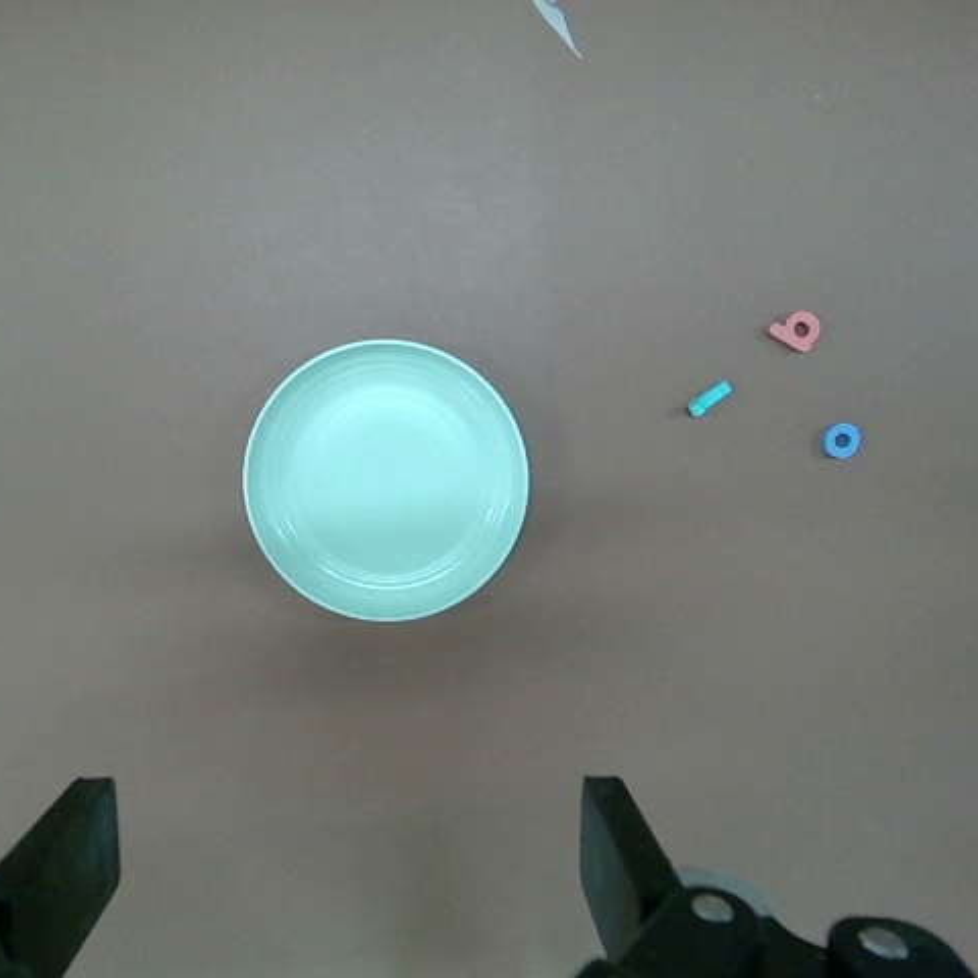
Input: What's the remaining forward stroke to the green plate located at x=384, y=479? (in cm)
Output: 40.5 cm.
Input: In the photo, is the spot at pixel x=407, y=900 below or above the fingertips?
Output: Below.
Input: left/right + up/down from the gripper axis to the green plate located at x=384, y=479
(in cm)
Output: Left 0.3 cm and up 4.0 cm.
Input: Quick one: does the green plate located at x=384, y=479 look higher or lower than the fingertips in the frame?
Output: Higher.
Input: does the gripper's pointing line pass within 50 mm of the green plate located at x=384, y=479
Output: Yes.
